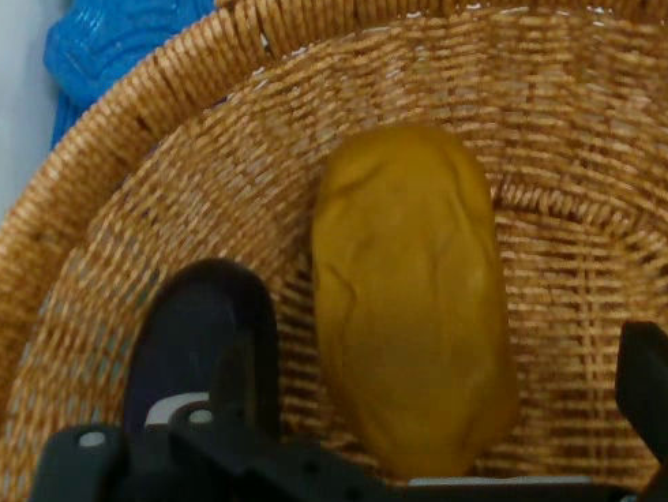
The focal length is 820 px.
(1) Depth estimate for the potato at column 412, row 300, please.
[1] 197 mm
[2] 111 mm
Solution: 1
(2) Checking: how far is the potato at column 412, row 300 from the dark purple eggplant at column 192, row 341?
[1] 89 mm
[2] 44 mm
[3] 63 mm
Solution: 3
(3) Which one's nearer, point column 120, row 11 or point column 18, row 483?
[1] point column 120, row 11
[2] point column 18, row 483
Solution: 2
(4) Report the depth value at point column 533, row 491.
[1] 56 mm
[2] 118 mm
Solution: 2
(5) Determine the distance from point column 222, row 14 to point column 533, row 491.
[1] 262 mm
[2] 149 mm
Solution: 2
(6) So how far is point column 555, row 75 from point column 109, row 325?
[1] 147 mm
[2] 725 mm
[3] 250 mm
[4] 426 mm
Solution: 1
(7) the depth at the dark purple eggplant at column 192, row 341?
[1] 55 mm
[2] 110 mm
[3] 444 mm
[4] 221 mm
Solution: 4
